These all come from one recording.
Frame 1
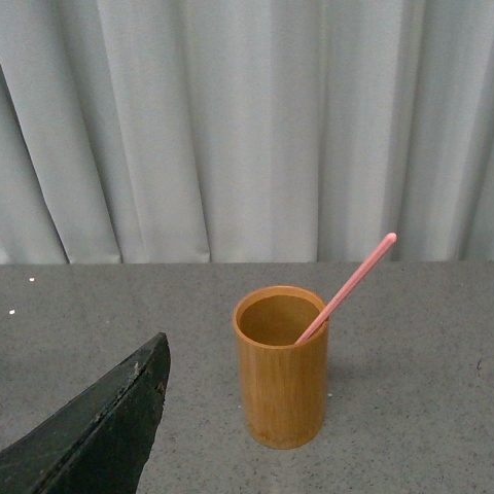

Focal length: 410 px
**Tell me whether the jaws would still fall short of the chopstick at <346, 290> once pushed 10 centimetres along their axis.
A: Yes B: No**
A: Yes

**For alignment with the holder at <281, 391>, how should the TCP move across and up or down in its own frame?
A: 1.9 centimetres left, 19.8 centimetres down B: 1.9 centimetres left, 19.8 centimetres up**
A: 1.9 centimetres left, 19.8 centimetres down

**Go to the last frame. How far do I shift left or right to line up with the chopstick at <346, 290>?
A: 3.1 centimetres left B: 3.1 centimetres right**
B: 3.1 centimetres right

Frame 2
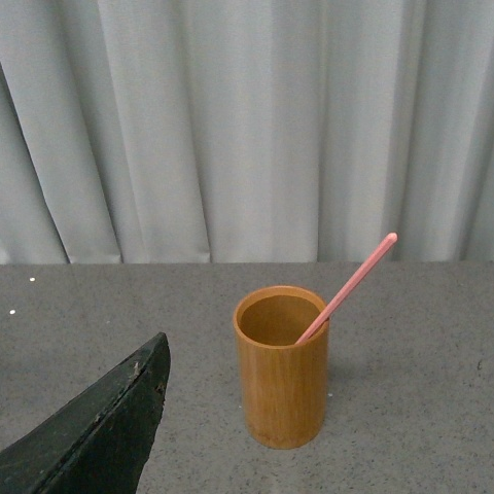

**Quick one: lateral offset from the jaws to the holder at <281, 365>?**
1.9 centimetres left

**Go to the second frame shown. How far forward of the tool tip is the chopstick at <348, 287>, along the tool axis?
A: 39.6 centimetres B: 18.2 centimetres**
B: 18.2 centimetres

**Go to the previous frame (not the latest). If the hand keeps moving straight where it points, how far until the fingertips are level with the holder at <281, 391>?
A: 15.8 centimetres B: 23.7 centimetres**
A: 15.8 centimetres

